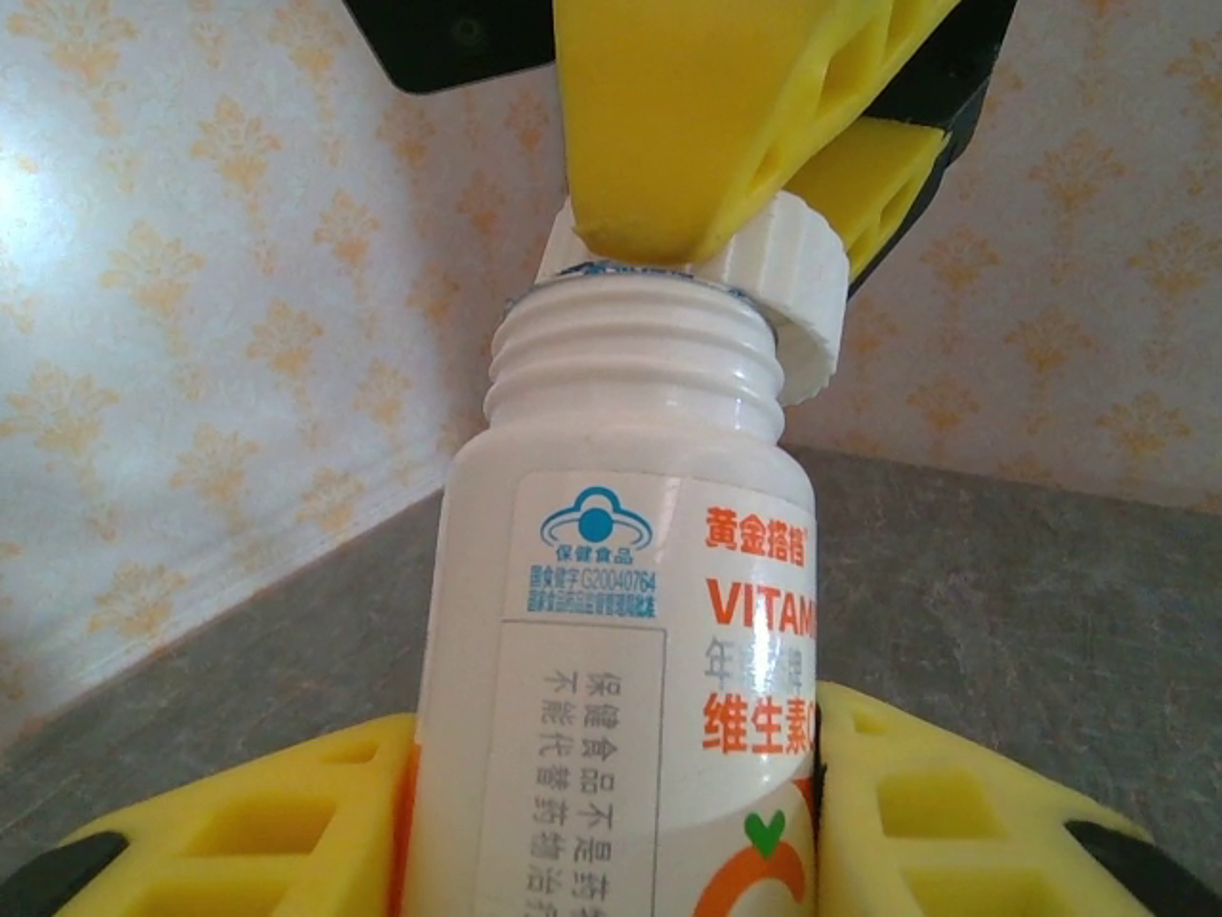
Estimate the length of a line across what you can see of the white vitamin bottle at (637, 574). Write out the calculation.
Real size ≈ 3.9 cm
Endpoints: (434, 572), (814, 576)
Size in the image = √((814 − 434)² + (576 − 572)²) = 380 px
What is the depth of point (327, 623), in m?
0.481
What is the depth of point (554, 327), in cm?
7.9
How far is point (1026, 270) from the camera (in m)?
0.572
